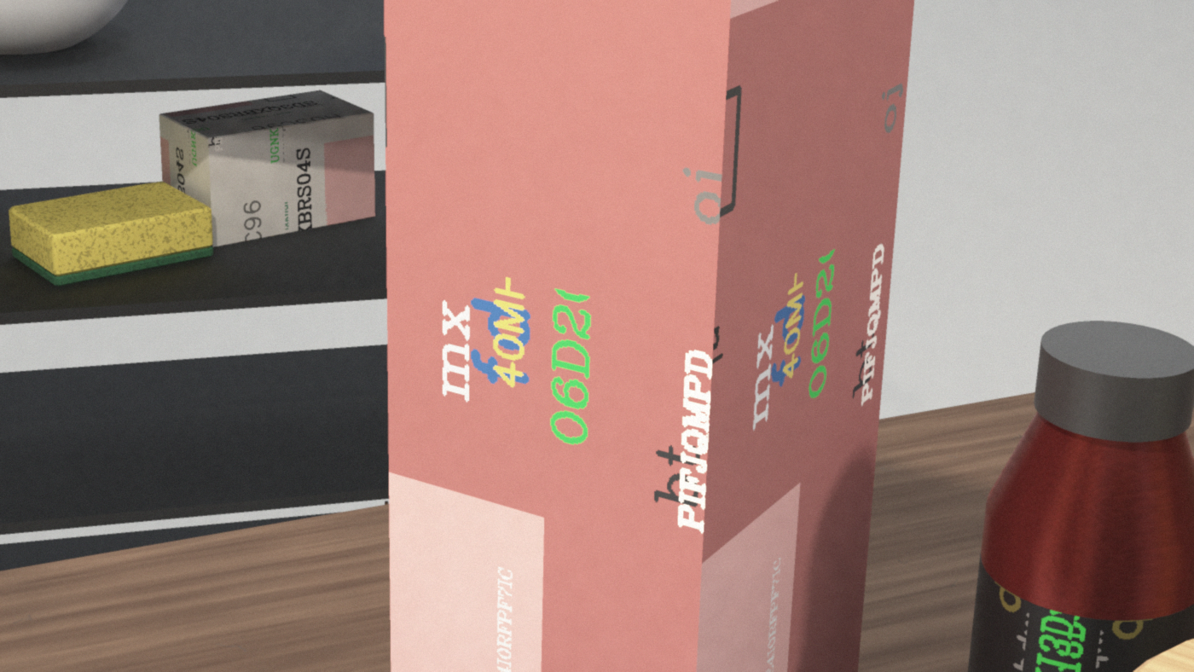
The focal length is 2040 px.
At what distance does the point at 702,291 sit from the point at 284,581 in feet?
0.750

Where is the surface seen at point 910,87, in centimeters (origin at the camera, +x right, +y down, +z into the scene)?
(62.2, -49.3, 405.5)

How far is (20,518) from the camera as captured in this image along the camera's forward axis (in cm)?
126.0

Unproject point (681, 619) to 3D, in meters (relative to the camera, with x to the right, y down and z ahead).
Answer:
(0.015, 0.052, 0.372)

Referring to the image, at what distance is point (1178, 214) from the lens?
331.6 centimetres

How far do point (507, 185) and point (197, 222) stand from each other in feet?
3.159

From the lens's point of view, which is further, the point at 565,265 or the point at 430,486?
the point at 430,486

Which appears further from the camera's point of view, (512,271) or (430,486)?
(430,486)

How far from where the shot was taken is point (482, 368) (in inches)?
14.89

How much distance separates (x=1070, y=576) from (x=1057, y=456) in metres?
0.023

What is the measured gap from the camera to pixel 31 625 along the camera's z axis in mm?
515

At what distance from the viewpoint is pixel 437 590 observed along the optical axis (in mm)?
401

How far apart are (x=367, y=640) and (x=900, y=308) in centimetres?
240.8

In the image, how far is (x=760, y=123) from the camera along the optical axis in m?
0.348

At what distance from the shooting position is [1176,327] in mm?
2826

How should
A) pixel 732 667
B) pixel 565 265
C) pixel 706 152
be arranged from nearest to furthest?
1. pixel 706 152
2. pixel 565 265
3. pixel 732 667

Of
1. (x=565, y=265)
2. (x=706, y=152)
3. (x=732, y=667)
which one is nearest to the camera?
(x=706, y=152)

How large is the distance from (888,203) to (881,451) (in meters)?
0.231

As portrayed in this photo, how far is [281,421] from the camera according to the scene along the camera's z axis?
1408 millimetres

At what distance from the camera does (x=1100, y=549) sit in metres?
0.386

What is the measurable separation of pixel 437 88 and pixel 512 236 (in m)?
0.030

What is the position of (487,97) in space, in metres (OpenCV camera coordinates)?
(-0.019, -0.042, 0.359)
